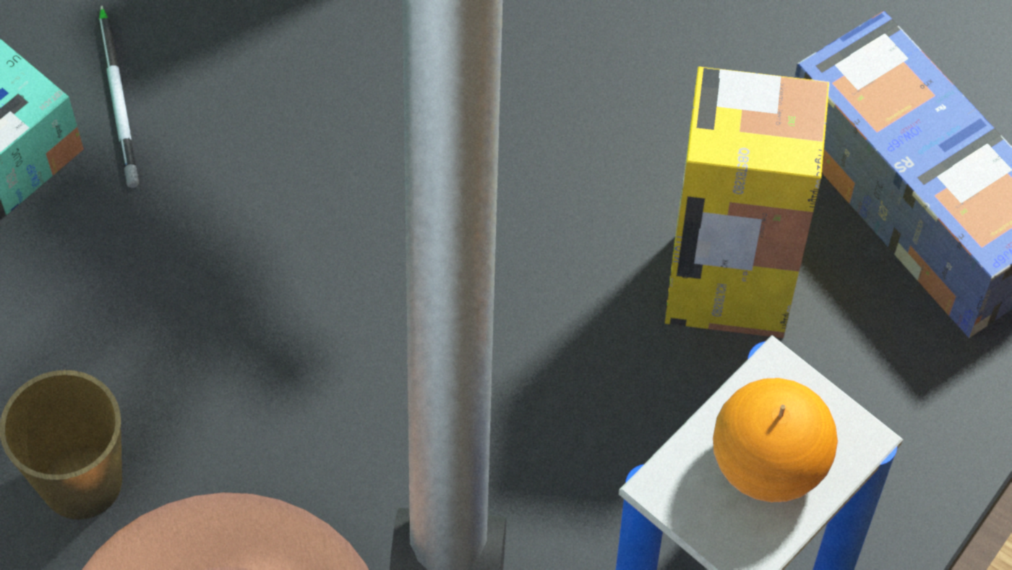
(1) From the camera, how far is the cup located at <66, 441>? Measure in m.
Solution: 1.48 metres from the camera.
(2) whether the surface at <410, 140> is farther from the viewer than the box located at <746, 200>
Answer yes or no.
Solution: no
(3) For this image, determine the depth of the surface at <87, 381>. Measure in m.
Solution: The surface at <87, 381> sits about 1.42 metres away.
(4) Okay, the surface at <304, 524> versus the surface at <1007, 509>: which one's closer to the camera?
Solution: That would be the surface at <304, 524>.
(5) What is the depth value of the pen located at <118, 100>? Measure in m.
Solution: Close to 1.60 metres.
(6) Tell me the distance between the camera and the surface at <616, 433>. Measure in m.
Solution: It's 1.50 metres away.
(7) Compute the depth of the surface at <533, 419> in camera coordinates. Measure in m.
Solution: It's about 1.50 metres away.
